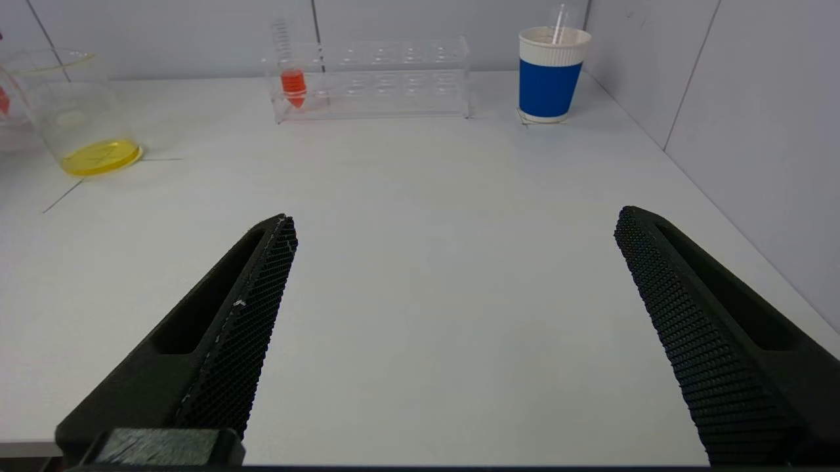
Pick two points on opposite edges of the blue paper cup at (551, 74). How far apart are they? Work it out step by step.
True size ≈ 6.4 cm
Edge pixels: (520, 74), (579, 75)
Size in pixels = √((579 − 520)² + (75 − 74)²) = 59 px
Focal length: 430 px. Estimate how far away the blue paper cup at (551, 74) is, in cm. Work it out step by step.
Distance from the camera = focal length × true size / size in pixels = 430 × 6.4 / 59 = 46.6 cm
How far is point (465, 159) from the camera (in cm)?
44.2
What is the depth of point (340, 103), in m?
0.53
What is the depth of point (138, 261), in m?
0.33
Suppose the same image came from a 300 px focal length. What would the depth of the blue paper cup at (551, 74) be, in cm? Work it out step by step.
Distance from the camera = focal length × true size / size in pixels = 300 × 6.4 / 59 = 32.5 cm
